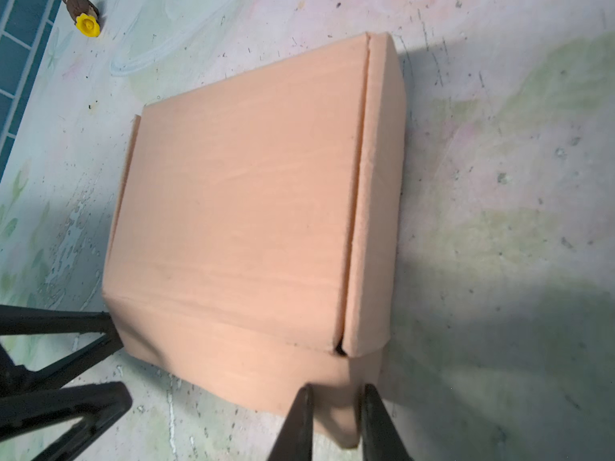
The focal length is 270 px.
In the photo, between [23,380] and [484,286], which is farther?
[23,380]

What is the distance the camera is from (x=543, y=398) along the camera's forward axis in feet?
0.266

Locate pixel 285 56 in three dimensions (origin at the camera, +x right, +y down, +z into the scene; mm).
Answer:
(-14, -110, 192)

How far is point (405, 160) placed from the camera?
12.7cm

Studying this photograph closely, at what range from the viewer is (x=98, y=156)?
0.320 meters

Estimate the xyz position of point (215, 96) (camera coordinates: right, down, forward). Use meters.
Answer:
(-0.045, -0.063, 0.147)

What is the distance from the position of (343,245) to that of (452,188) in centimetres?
6.1

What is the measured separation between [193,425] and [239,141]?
153 millimetres

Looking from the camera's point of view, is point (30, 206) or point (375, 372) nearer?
point (375, 372)

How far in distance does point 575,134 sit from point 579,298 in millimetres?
57

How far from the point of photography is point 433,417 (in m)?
0.097

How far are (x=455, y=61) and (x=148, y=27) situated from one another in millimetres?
341

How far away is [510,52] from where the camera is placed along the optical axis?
0.372 ft

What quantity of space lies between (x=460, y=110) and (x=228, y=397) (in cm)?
16.1

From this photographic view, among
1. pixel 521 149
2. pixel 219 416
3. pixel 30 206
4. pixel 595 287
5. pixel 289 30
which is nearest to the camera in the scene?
pixel 595 287

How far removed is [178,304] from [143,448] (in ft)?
0.412

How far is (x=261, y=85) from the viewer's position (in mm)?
129

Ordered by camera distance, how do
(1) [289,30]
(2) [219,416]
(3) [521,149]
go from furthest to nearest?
1. (1) [289,30]
2. (2) [219,416]
3. (3) [521,149]

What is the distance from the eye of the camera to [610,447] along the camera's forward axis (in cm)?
7.0

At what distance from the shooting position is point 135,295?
144 mm

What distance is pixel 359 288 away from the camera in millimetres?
84

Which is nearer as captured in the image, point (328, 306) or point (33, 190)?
point (328, 306)

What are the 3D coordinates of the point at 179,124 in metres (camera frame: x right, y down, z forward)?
(-0.068, -0.053, 0.158)
